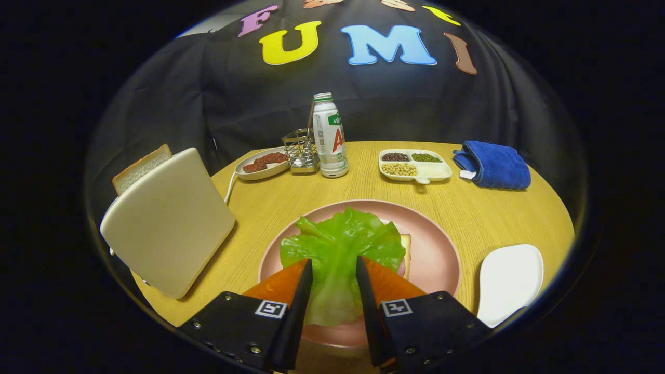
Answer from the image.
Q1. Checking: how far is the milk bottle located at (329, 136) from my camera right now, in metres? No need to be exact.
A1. ~0.32 m

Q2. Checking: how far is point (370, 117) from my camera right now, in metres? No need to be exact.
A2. ~0.61 m

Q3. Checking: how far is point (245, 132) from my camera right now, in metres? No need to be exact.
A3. ~0.73 m

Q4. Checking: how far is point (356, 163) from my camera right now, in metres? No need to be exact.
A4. ~0.44 m

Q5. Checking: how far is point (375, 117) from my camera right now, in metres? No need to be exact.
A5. ~0.60 m

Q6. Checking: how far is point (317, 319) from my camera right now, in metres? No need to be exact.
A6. ~0.10 m

